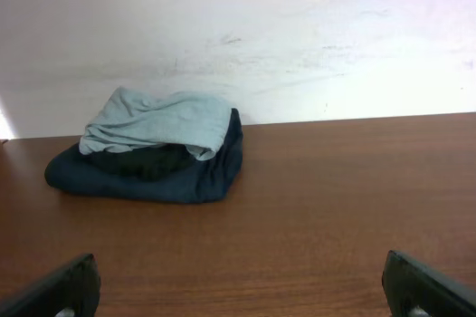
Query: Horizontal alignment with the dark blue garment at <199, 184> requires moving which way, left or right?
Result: Left.
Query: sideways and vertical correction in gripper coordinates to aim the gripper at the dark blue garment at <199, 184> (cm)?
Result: Left: 6.0 centimetres, down: 12.8 centimetres.
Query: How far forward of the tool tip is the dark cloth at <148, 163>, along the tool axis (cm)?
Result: ~29.5 centimetres.
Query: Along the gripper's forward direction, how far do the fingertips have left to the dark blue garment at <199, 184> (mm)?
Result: ~274 millimetres.
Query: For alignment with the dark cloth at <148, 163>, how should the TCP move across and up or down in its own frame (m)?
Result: Left: 0.132 metres, down: 0.107 metres.
